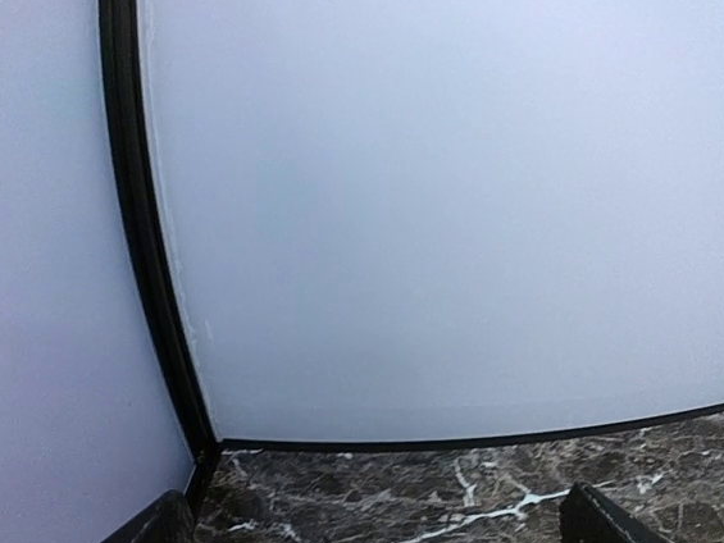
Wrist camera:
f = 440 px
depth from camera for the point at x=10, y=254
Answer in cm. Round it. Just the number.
25
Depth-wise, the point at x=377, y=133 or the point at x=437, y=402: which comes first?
point at x=377, y=133
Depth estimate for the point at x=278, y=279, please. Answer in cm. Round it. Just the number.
45
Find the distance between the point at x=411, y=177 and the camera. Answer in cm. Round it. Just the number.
41
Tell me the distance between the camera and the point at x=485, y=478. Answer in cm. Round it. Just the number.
44
